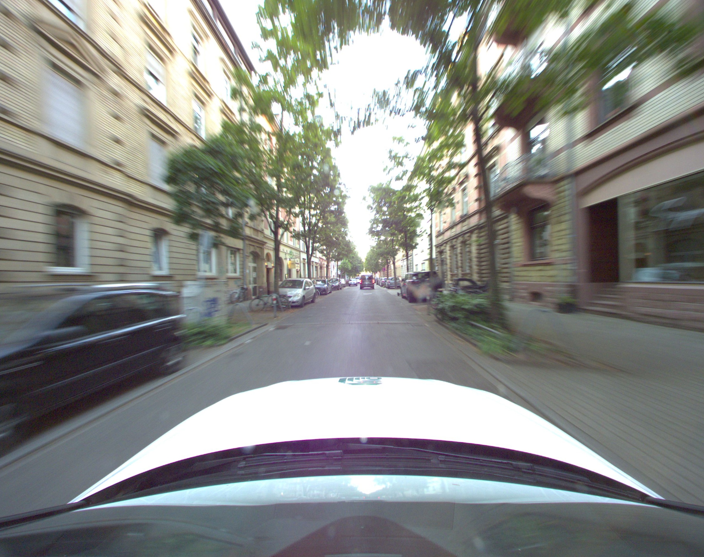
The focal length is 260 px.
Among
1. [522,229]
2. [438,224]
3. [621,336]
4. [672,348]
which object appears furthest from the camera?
[438,224]

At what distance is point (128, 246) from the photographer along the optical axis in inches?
362

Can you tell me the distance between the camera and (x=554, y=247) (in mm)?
9233

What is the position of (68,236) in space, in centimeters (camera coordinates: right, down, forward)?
(-943, -138, 895)

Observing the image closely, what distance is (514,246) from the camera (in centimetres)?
1182

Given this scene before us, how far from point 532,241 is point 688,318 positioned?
6006mm

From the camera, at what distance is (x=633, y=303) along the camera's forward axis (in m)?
6.59

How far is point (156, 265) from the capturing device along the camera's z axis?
11.2 m

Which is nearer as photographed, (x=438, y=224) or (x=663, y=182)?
(x=663, y=182)

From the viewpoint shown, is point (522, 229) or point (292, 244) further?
point (292, 244)

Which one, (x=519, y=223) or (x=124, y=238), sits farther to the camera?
(x=519, y=223)

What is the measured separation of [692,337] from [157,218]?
15.7m

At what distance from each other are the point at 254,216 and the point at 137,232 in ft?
13.5

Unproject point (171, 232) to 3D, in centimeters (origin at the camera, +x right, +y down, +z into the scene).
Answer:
(-763, -194, 1134)

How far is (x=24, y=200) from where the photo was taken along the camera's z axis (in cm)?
638

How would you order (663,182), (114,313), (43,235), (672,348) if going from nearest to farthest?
1. (114,313)
2. (672,348)
3. (663,182)
4. (43,235)

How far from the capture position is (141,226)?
9.80 metres

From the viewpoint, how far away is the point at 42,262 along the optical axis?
670 centimetres

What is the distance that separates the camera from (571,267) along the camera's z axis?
8.52m

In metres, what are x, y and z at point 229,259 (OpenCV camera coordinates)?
(-7.76, -1.20, 16.95)

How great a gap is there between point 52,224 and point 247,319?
19.6ft

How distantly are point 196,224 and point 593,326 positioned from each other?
10.6 meters

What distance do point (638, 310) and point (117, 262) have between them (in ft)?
49.0
